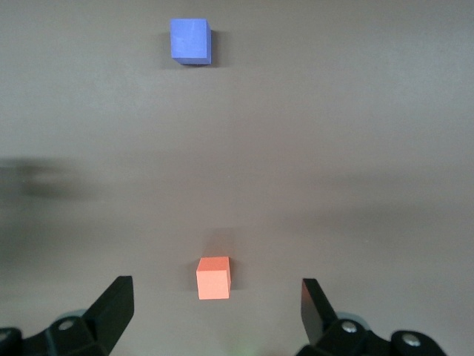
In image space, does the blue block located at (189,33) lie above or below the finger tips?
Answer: Above.
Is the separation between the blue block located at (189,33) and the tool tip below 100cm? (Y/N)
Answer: Y.
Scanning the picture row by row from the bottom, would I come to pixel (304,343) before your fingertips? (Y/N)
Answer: Y.
